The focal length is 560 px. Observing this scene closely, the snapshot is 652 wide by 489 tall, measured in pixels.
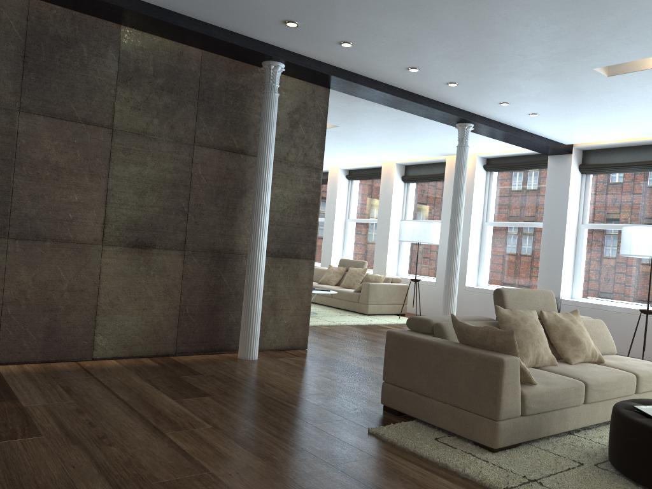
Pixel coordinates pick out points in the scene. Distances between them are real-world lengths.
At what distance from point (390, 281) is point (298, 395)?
20.6 feet

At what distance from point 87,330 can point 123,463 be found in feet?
7.61

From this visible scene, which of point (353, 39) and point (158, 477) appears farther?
point (353, 39)

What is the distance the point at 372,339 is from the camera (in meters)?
7.41

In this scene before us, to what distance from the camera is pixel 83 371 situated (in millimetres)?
4482

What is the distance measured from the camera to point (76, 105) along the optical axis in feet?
15.4

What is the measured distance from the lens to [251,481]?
2.70 meters

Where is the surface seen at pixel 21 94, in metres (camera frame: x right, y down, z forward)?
(-2.39, -1.18, 4.43)

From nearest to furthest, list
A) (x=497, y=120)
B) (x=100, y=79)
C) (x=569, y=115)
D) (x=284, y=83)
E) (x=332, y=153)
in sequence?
(x=100, y=79)
(x=284, y=83)
(x=569, y=115)
(x=497, y=120)
(x=332, y=153)

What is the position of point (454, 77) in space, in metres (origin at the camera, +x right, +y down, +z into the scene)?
(1.32, -1.71, 5.80)

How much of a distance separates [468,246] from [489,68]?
5013 millimetres

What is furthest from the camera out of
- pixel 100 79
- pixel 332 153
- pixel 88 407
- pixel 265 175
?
pixel 332 153

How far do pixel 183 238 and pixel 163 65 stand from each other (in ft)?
5.18

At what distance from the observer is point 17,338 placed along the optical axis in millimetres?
4502

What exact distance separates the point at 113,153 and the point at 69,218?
668 millimetres

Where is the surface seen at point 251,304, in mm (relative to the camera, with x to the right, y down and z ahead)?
(-723, 575, 5457)

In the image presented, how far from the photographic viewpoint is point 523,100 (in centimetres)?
638

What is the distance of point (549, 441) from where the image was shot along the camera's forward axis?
3673 mm

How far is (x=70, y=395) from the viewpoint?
3829mm

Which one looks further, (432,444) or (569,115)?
(569,115)

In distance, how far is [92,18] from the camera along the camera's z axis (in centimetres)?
472

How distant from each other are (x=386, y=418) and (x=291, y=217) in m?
2.71

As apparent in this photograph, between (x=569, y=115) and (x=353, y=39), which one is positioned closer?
(x=353, y=39)
